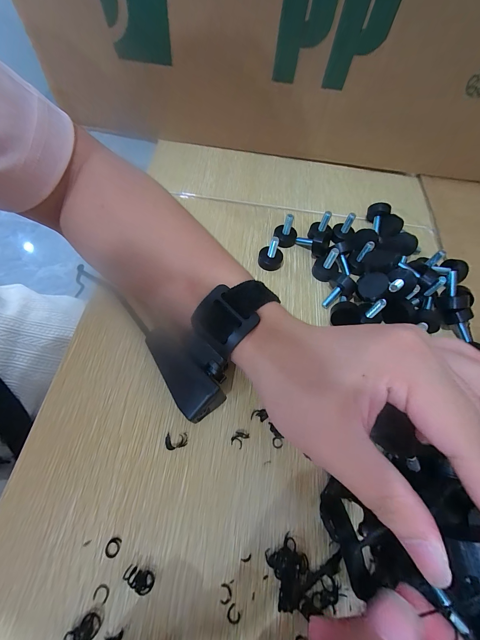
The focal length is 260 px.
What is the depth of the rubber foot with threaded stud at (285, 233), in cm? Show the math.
Edges: (288, 214), (288, 248)
True size ≈ 3.6 cm
Size in the image = 248 - 214 = 34 px
Distance = focal length × true size / size in the image = 260 × 3.6 / 34 = 27.5 cm
